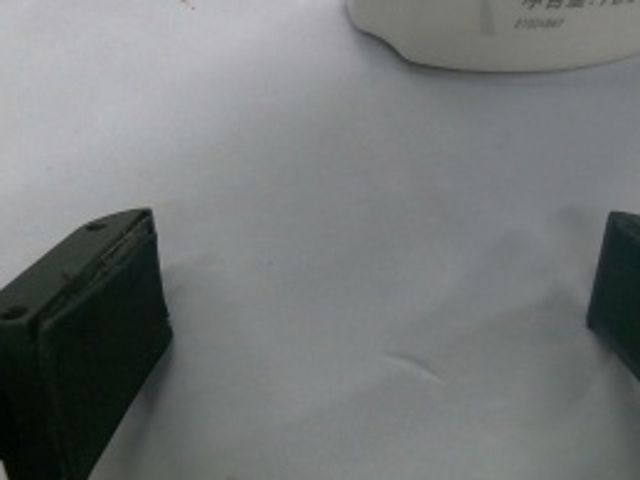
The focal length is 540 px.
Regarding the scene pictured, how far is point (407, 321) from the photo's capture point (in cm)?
10.2

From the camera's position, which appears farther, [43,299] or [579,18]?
[579,18]

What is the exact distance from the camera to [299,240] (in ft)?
0.361

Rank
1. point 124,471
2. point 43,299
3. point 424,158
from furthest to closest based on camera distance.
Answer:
point 424,158, point 124,471, point 43,299

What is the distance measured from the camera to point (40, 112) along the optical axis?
0.125 metres

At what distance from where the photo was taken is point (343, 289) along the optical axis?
10.5 cm

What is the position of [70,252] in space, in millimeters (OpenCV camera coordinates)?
(-36, 2, 79)

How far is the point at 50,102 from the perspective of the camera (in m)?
0.126

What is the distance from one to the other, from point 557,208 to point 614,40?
0.137 ft

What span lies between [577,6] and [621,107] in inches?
1.17

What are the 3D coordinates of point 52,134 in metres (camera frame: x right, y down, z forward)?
(-0.060, -0.024, 0.122)

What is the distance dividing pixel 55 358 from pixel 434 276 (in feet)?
0.225

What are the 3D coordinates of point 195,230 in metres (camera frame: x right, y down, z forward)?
(-0.026, -0.002, 0.112)

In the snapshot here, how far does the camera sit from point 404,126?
12.1cm

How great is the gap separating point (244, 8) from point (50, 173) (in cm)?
6.2

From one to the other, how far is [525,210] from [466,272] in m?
0.020

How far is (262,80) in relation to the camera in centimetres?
12.8

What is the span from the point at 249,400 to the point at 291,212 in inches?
1.52

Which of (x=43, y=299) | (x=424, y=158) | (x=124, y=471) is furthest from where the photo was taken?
(x=424, y=158)

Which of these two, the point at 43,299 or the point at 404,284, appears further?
the point at 404,284

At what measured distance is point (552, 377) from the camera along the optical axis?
0.097 metres

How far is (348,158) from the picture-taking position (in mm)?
118

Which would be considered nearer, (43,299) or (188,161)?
(43,299)
